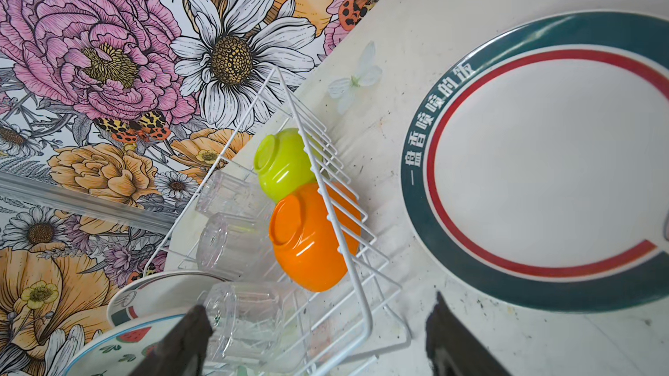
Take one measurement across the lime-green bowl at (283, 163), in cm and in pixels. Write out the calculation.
Physical size ≈ 7.3 cm
Edge pixels: (258, 174), (308, 156)
Size in pixels = √((308 - 258)² + (174 - 156)²) = 53 px
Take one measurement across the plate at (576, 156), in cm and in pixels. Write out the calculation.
Physical size ≈ 18.7 cm
Edge pixels: (574, 13), (574, 311)
Size in pixels = 311 - 13 = 298 px
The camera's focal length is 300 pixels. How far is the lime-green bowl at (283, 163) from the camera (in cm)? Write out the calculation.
Distance from the camera = focal length · physical size / size in pixels = 300 · 7.3 / 53 = 41.3 cm
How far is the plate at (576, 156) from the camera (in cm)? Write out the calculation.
Distance from the camera = focal length · physical size / size in pixels = 300 · 18.7 / 298 = 18.8 cm
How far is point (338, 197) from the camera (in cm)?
31.1
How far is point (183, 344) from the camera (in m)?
0.076
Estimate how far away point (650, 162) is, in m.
0.177
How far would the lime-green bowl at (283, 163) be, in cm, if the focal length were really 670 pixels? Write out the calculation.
Distance from the camera = focal length · physical size / size in pixels = 670 · 7.3 / 53 = 92.3 cm
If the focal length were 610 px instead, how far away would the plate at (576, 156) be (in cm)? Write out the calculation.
Distance from the camera = focal length · physical size / size in pixels = 610 · 18.7 / 298 = 38.3 cm
